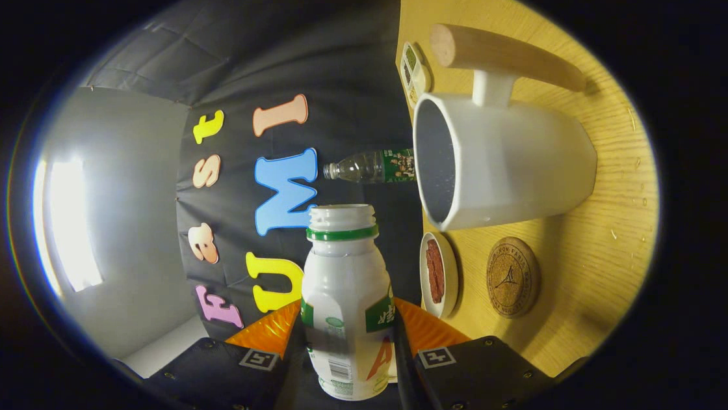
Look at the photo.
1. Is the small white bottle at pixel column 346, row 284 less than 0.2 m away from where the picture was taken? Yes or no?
Yes.
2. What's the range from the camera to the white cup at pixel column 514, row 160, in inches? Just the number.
2.4
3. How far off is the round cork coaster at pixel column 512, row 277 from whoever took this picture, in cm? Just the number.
13.1
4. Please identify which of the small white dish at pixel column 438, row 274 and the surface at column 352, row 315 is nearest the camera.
surface at column 352, row 315
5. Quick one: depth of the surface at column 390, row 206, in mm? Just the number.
690
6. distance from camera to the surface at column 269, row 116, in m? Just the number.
0.781
